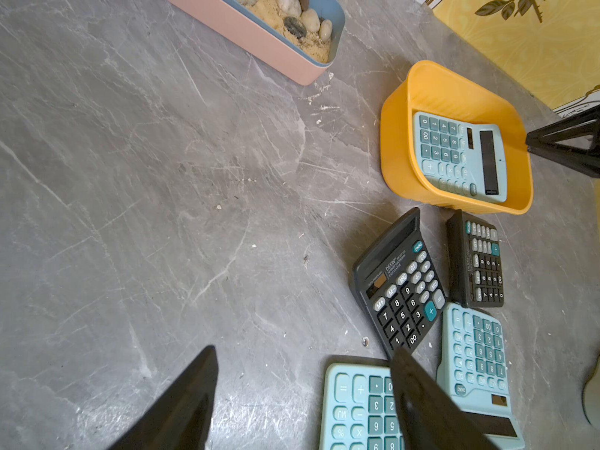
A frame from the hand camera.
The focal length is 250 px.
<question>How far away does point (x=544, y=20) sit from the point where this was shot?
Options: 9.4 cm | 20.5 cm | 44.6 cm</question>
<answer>44.6 cm</answer>
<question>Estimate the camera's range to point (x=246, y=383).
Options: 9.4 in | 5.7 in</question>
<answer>9.4 in</answer>
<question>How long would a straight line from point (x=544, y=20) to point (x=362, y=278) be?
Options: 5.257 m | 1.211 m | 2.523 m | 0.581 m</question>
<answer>0.581 m</answer>
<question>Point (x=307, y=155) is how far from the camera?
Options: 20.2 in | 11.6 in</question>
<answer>11.6 in</answer>
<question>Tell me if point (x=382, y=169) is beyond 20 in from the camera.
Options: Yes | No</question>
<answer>No</answer>
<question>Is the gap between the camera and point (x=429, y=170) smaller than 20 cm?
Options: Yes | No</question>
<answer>No</answer>
